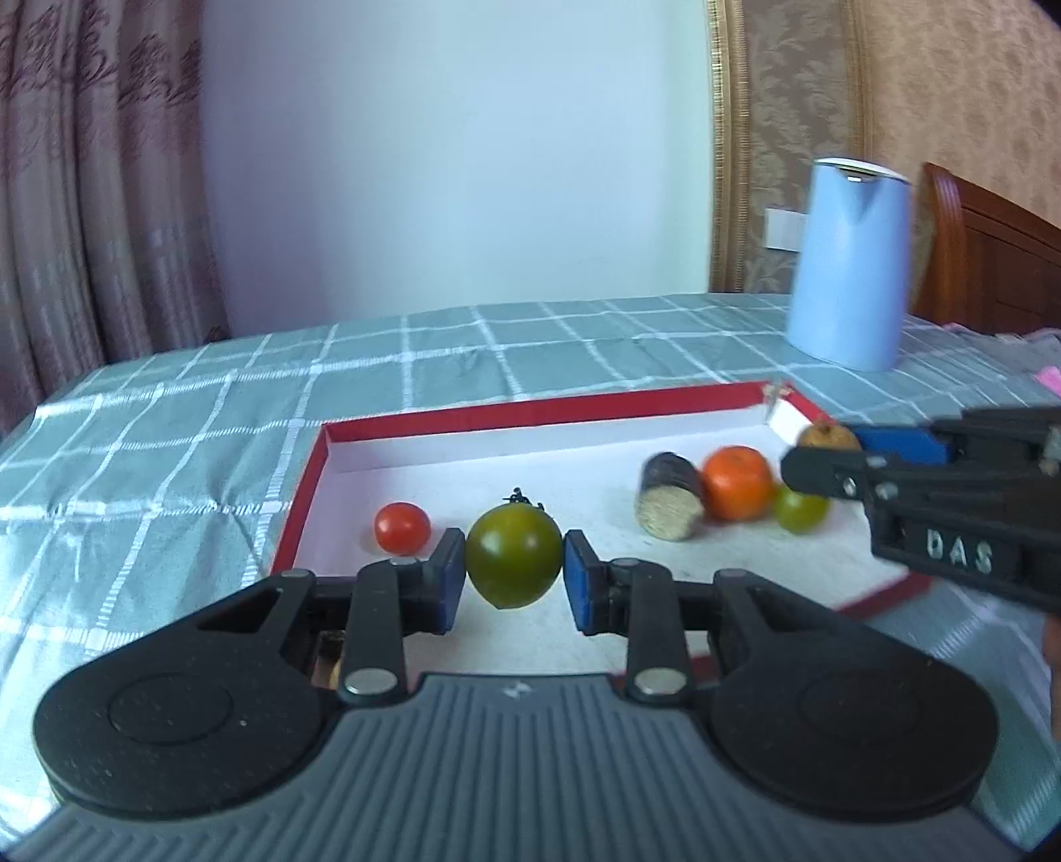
After turning the printed photo 180 degrees, which side of the pear is the green tomato at <514, 555> on, right or left? Answer in JSON. Answer: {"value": "right"}
If the pear slid sideways at a constant speed, which way, left or right, would get it out of the photo sooner? Answer in JSON. Answer: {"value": "right"}
Would the green tomato at <514, 555> lead if the green tomato at <514, 555> and the red cherry tomato at <402, 528> got reeled in toward the camera together? Answer in JSON. Answer: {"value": "yes"}
